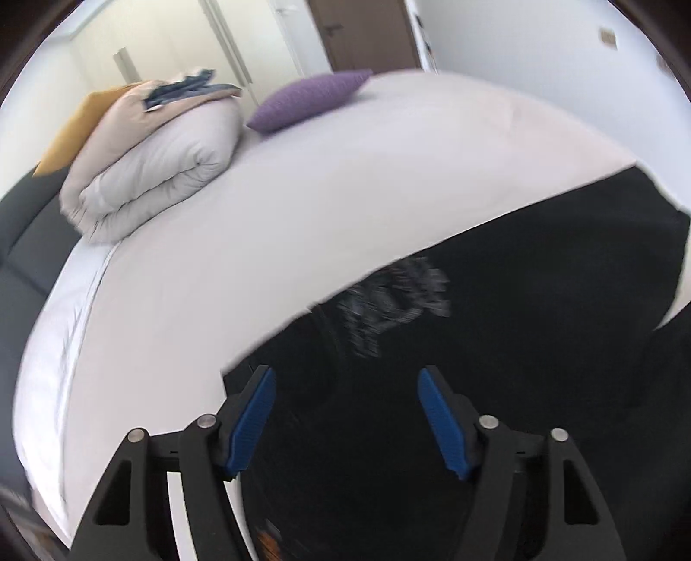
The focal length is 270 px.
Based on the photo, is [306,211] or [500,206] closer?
[500,206]

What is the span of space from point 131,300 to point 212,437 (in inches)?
22.77

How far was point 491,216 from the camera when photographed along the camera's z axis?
0.298 m

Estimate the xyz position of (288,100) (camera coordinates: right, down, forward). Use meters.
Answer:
(-0.196, -0.652, 0.680)

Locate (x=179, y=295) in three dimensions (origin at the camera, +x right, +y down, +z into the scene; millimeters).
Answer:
(-284, -10, 388)

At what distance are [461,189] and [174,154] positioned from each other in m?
0.727

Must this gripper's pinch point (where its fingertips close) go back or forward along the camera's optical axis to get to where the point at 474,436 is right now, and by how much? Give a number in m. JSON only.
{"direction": "back", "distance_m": 0.064}

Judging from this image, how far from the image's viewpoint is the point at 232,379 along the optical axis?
270 millimetres

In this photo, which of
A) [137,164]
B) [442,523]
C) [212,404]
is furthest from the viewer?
[137,164]

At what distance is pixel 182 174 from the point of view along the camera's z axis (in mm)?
610

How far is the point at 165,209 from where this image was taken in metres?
0.675

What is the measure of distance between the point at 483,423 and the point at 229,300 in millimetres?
344

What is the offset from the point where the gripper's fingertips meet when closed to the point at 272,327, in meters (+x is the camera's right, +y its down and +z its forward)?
(-0.087, -0.005, 0.168)

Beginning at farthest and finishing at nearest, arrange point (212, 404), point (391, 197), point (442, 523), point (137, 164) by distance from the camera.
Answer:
point (137, 164)
point (391, 197)
point (212, 404)
point (442, 523)

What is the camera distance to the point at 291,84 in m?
0.708

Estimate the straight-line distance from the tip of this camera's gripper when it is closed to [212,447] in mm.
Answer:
79

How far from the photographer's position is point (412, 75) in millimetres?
892

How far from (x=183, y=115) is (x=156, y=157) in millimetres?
159

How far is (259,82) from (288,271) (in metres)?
2.092

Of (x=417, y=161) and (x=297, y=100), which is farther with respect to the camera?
(x=297, y=100)

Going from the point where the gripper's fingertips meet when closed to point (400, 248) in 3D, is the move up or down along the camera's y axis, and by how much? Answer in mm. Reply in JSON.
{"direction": "up", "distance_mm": 96}

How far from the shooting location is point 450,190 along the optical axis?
0.343 metres

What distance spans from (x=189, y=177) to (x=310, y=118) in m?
0.428

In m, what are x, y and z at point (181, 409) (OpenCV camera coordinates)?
(-0.211, 0.136, 0.270)

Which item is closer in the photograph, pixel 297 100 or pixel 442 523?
pixel 442 523

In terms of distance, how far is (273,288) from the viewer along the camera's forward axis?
13.02 inches

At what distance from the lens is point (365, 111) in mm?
635
